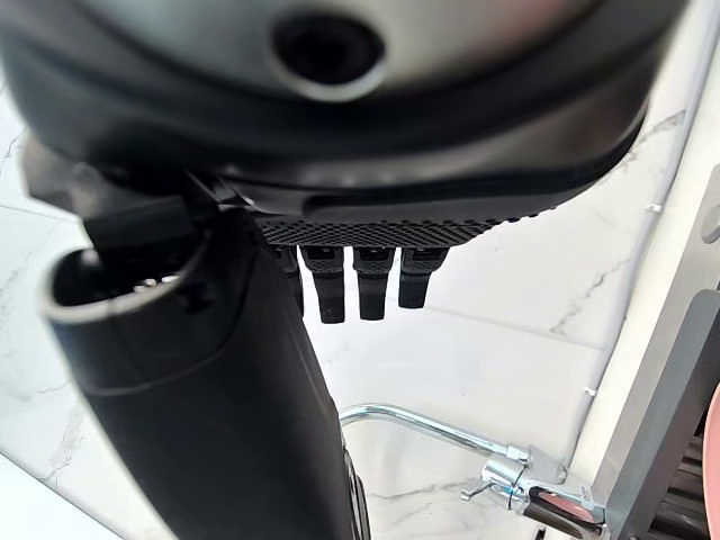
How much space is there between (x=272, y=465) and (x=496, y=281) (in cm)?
38.8

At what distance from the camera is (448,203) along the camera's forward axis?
6.0 centimetres

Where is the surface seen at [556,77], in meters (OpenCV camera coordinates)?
(0.027, -0.028, 0.046)

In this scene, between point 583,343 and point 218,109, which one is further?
point 583,343

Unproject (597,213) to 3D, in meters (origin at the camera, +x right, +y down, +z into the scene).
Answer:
(0.262, -0.076, 0.371)

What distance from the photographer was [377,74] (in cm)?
4.5

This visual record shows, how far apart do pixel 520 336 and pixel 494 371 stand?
5.3 centimetres

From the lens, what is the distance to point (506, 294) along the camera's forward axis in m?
0.403

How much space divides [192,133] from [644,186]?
459 millimetres

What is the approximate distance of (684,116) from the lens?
0.342m

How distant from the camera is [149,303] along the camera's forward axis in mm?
45

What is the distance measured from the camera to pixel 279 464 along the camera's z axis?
6.2 centimetres

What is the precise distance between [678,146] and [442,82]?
0.455 metres

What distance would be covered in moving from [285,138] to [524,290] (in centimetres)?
40.7

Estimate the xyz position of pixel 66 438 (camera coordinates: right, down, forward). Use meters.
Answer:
(-0.516, 0.276, 0.595)

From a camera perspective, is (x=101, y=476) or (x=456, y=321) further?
(x=101, y=476)

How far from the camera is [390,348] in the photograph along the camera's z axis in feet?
1.436

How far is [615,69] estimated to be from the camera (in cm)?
4.7

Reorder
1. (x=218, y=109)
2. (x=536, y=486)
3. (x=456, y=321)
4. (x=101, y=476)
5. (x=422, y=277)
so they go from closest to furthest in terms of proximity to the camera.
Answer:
(x=218, y=109) < (x=422, y=277) < (x=536, y=486) < (x=456, y=321) < (x=101, y=476)

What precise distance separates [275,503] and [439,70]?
3.03 inches

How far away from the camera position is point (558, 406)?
1.293 feet

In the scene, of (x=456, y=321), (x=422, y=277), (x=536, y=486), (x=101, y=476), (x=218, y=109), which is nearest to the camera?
(x=218, y=109)

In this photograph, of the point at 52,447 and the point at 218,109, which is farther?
the point at 52,447
